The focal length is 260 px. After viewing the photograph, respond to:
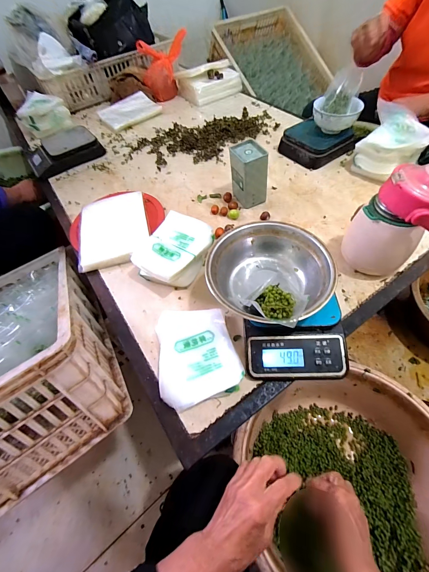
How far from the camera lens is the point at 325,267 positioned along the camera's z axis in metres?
0.390

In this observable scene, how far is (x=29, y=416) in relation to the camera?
12.10 inches

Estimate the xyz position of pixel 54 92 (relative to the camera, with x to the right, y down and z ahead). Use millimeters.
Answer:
(-614, -744, 985)

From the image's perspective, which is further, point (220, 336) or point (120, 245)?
point (120, 245)

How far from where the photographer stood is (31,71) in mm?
1013

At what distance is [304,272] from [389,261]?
14.8 cm

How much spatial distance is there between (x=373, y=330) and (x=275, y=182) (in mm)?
617

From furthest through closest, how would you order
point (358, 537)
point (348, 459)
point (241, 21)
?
point (241, 21) → point (348, 459) → point (358, 537)

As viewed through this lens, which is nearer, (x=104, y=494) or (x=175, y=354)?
(x=175, y=354)

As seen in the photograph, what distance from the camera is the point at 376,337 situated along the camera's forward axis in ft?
2.883

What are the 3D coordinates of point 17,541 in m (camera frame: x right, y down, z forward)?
(-0.497, 0.644, 0.645)

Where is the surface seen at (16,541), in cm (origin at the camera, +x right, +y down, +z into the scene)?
(-49.9, 64.4, 64.5)

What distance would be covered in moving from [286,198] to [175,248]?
13.13 inches

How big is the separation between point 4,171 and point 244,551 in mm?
1341

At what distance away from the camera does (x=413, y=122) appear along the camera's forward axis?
61.3 centimetres

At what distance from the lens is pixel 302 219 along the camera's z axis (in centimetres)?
59.8

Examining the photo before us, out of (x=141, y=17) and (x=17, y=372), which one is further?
(x=141, y=17)

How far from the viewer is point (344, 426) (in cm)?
58.8

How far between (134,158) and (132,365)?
0.641 m

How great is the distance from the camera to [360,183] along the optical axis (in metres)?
0.649

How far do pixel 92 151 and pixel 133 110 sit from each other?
0.267 meters

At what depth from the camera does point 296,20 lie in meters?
1.264

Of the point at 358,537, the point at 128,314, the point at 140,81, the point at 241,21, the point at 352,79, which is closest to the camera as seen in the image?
the point at 358,537
